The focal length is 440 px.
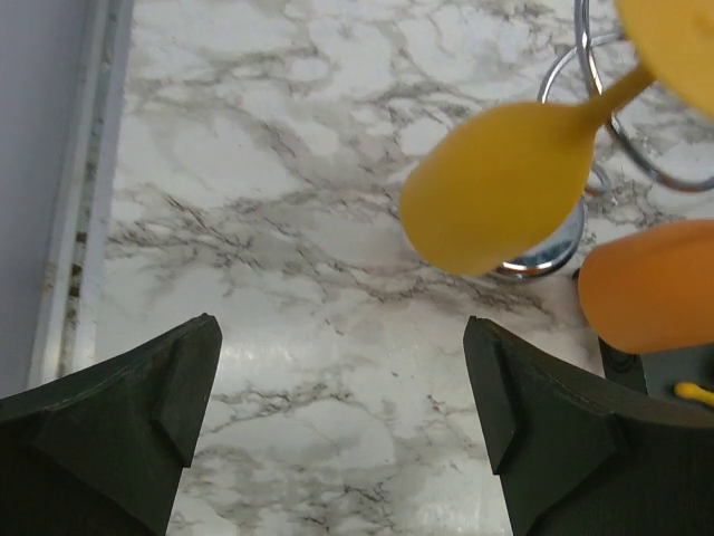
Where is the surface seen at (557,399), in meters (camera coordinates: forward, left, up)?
(0.085, -0.038, -0.024)

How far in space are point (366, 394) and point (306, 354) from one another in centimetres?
5.6

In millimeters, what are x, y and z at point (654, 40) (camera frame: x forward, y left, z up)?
(117, -80, 63)

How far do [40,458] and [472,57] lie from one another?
1.595 feet

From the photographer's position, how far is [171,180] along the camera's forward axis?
0.350 meters

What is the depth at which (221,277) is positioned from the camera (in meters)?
0.338

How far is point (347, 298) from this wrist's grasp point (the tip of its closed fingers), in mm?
205

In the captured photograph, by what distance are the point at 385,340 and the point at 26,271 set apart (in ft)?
0.885

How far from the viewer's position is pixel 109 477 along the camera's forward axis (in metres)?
0.087

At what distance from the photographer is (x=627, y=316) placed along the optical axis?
282 mm

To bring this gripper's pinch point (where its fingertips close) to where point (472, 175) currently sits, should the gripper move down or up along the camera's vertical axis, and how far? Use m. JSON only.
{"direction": "up", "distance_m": 0.065}

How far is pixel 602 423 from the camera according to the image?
0.069 m

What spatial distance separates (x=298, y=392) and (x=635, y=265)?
0.803 ft

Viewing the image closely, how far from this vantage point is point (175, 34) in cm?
38.6

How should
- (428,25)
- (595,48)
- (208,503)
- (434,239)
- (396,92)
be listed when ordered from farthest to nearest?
(595,48)
(428,25)
(396,92)
(208,503)
(434,239)

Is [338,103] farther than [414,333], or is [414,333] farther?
[338,103]

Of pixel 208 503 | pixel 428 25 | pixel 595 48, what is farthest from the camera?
pixel 595 48

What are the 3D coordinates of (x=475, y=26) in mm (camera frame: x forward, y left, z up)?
(463, -123, 264)

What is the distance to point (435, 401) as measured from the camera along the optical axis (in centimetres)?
34.6

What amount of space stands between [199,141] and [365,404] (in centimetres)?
25.4

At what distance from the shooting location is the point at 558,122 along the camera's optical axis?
18.1cm

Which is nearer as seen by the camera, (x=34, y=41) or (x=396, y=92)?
(x=34, y=41)

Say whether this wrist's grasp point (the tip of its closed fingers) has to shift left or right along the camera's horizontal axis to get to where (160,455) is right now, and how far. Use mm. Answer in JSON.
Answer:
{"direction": "left", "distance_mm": 44}

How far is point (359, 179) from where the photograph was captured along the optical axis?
38.5 cm

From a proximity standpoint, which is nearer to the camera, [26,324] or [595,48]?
[26,324]

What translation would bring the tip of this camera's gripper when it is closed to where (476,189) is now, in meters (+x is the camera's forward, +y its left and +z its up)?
(0.057, -0.061, 0.059)

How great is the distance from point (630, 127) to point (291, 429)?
0.462m
